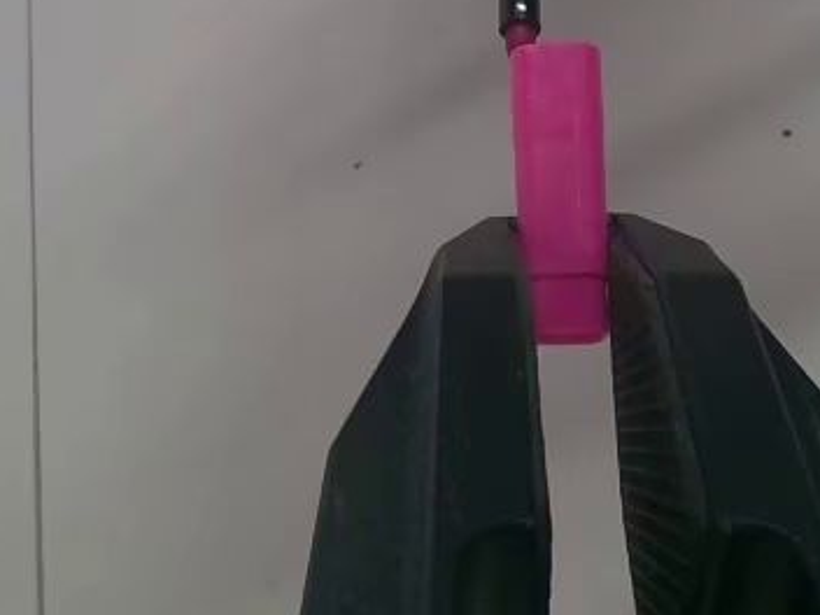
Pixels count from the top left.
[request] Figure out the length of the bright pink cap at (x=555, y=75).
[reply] 1.3 inches
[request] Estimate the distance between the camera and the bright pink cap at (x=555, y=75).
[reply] 4.0 inches
